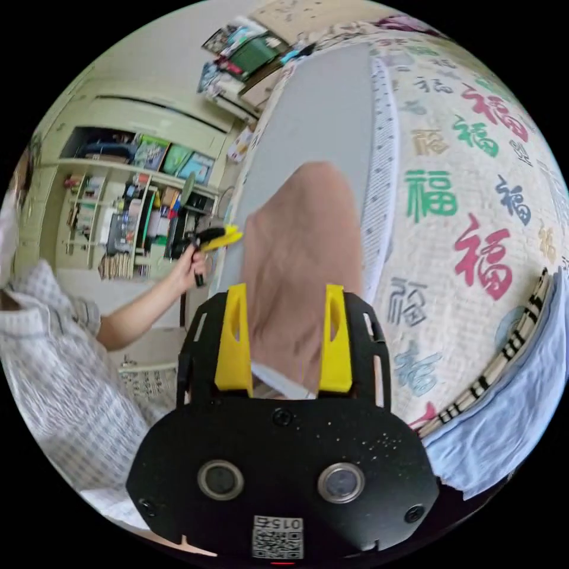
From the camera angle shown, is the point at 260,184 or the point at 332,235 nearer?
the point at 332,235

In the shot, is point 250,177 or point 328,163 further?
point 250,177

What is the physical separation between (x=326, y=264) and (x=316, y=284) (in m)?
0.048

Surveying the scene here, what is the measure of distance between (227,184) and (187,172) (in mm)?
732

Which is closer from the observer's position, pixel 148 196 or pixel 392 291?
pixel 392 291

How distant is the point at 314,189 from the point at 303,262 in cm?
19.2

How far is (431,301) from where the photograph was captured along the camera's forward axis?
235 millimetres

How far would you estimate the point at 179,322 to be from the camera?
302.6 centimetres

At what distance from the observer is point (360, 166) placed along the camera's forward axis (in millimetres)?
319

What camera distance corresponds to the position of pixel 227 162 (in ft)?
6.924

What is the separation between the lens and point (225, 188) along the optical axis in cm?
207.2

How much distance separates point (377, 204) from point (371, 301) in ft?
0.678

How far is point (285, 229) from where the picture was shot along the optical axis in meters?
0.445

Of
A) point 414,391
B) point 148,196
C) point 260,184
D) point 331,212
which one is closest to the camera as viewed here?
point 414,391

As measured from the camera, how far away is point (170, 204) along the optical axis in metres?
1.945

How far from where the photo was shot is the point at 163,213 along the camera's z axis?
2114 millimetres

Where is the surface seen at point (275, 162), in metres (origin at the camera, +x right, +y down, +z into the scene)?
(-0.038, -0.474, 0.518)

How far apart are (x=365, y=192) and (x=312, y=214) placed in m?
0.137

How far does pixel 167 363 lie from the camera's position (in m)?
2.026

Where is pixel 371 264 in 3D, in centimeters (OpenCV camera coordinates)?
(17.4, -5.1, 31.4)

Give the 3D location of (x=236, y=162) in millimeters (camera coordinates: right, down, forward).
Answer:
(-698, -1809, 1916)

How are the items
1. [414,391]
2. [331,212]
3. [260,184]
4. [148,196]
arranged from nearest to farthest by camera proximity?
[414,391] → [331,212] → [260,184] → [148,196]

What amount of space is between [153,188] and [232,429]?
284.4 cm
